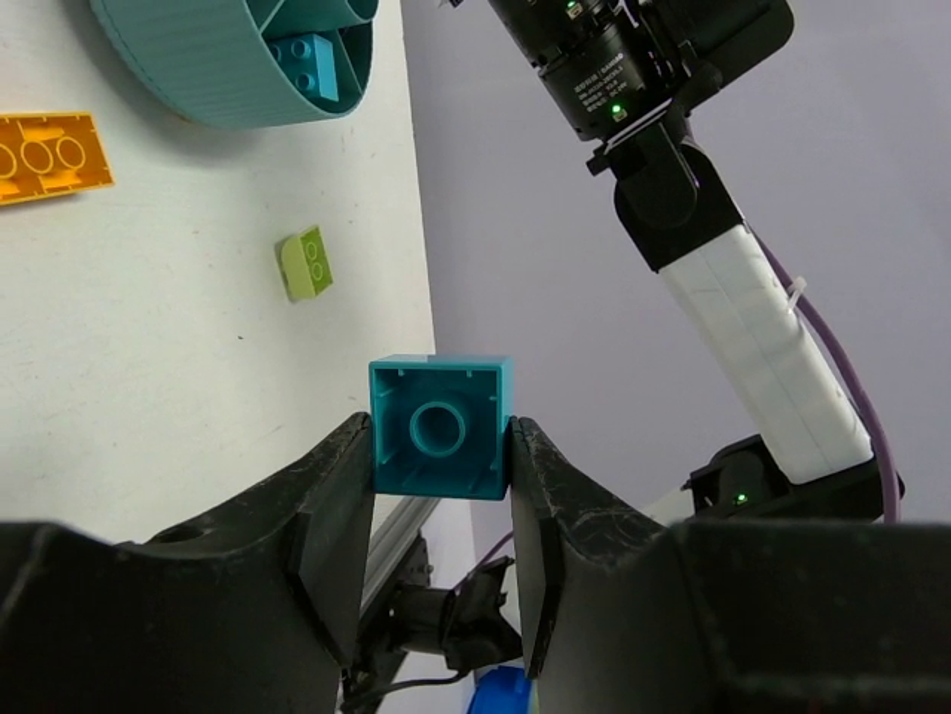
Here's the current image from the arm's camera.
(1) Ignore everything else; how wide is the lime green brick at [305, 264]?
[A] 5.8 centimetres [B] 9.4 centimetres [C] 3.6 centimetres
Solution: C
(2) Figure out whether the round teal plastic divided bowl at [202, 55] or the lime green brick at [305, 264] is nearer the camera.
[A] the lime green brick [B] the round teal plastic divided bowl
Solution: B
